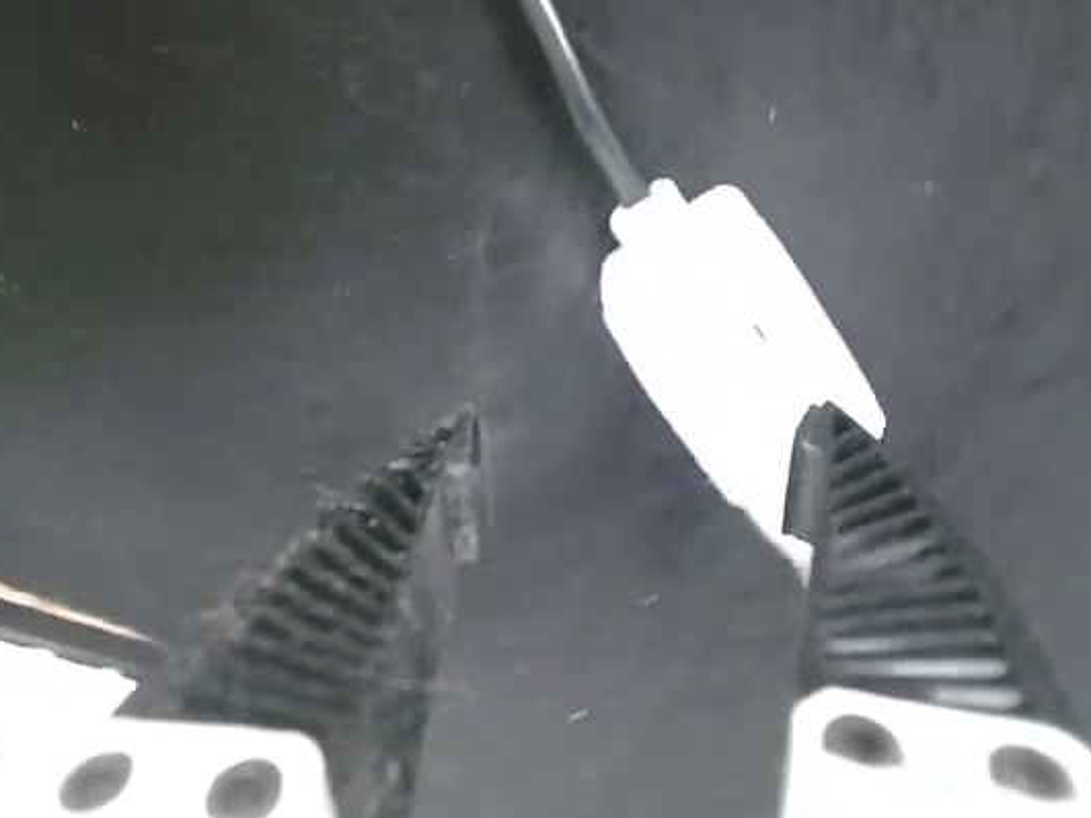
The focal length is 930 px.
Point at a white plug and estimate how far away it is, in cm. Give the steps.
Position in the image: (720, 327)
Endpoints: (669, 421), (822, 311)
Apparent size = sqrt((822 - 669)^2 + (421 - 311)^2) = 188 px
True size: about 3.4 cm
Depth = focal length * true size / apparent size = 930 * 3.4 / 188 = 16.8 cm
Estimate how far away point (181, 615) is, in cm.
19.8
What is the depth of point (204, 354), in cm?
17.2
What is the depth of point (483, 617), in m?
0.199
